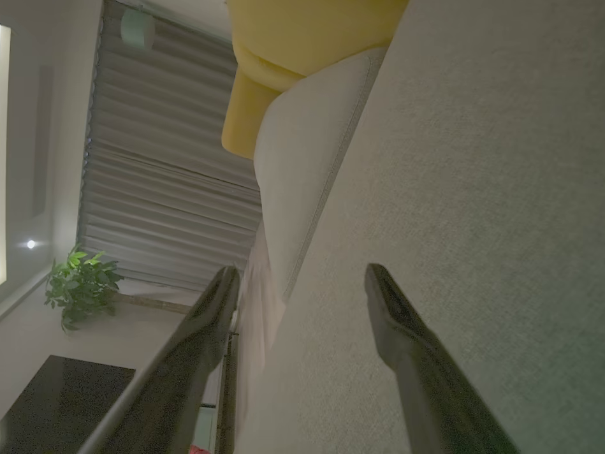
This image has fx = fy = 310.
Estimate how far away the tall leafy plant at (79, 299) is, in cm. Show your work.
Real size ≈ 72.9 cm
Endpoints: (73, 329), (89, 258)
Size in pixels = √((89 − 73)² + (329 − 258)²) = 73 px
Depth = focal length × real size / size in pixels = 310 × 72.9 / 73 = 309.6 cm
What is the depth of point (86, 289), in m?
3.050
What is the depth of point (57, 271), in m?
3.072
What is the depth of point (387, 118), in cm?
29.5
